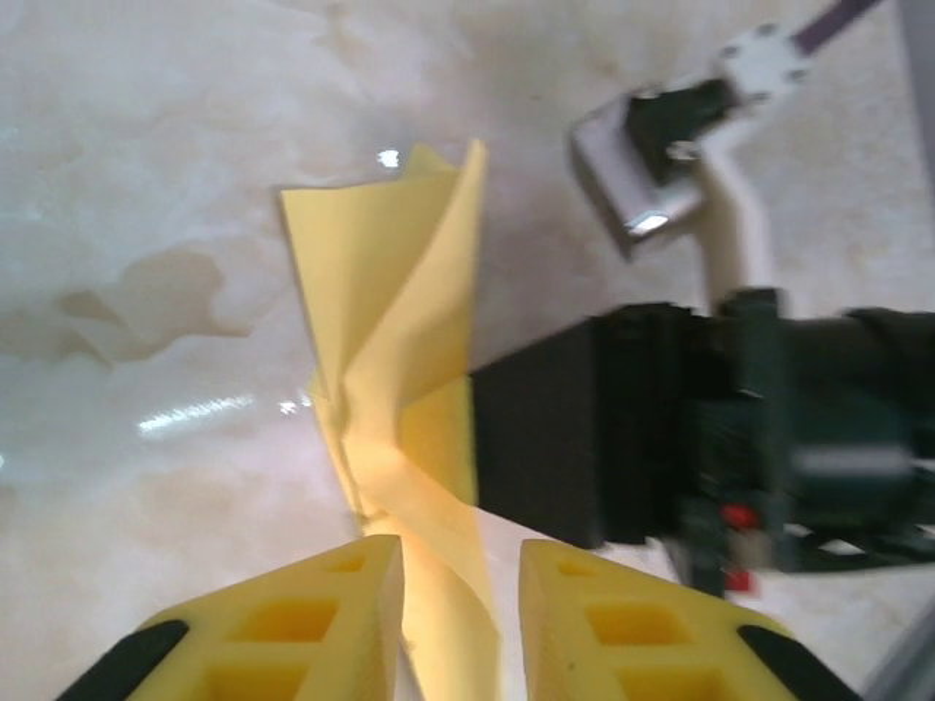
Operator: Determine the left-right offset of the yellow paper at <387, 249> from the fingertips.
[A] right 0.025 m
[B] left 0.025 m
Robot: [B] left 0.025 m
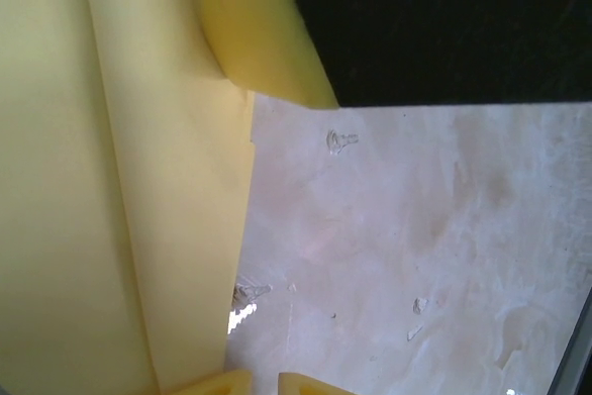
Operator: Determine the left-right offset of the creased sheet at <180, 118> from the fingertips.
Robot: left 0.018 m
